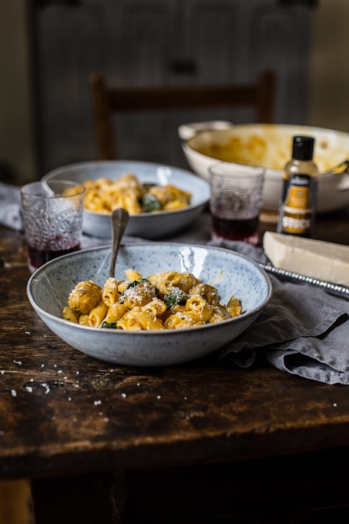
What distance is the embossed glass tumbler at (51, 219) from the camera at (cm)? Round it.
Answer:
95
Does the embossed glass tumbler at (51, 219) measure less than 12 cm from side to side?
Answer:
yes
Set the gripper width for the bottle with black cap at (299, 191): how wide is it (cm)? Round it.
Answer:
4
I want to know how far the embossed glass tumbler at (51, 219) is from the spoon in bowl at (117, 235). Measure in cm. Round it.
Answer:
9
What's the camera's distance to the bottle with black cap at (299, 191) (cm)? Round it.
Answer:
99
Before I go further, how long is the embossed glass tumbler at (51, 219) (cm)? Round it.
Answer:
10
